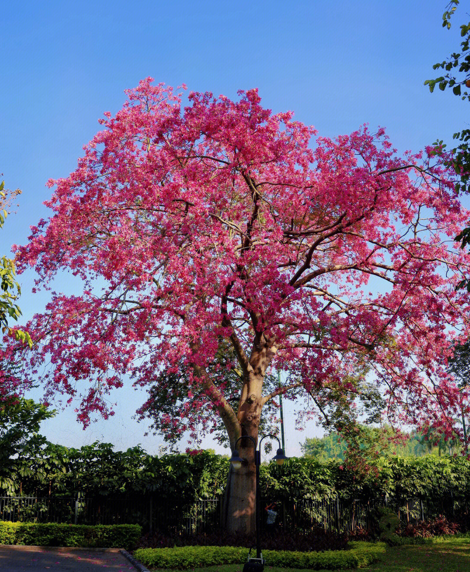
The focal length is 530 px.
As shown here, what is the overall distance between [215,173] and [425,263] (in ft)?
20.5

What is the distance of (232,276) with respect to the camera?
13133mm

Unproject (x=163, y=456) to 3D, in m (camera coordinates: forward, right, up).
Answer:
(17.78, -2.37, -5.67)

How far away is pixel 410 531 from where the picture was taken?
62.3 ft

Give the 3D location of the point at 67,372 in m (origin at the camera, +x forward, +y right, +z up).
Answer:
(12.85, -4.03, -2.08)

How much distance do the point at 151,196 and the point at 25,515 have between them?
10.3 metres

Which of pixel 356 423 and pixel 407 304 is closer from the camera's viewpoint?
pixel 407 304

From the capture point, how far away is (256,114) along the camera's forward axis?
44.9 feet

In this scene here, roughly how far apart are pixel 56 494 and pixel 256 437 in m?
6.39

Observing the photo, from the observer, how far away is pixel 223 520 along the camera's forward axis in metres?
16.3

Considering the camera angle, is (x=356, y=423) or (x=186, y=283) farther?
(x=356, y=423)

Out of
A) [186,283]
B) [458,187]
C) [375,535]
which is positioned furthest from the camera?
[375,535]

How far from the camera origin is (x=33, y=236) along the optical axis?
1435 centimetres

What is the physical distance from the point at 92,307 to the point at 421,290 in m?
9.54

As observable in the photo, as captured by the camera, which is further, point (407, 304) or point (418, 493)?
point (418, 493)

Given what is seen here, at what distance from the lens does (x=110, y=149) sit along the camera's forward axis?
1421 cm

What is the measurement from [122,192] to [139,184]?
0.58 m

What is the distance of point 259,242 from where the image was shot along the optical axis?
14.9 m

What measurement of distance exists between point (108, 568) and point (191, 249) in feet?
24.8

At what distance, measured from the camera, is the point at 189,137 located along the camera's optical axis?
13906mm

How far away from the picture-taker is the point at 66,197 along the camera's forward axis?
14141 millimetres

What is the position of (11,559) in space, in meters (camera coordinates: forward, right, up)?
(12.57, -5.27, -6.44)

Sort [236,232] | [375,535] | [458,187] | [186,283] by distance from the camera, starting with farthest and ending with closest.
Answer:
[375,535] → [236,232] → [186,283] → [458,187]
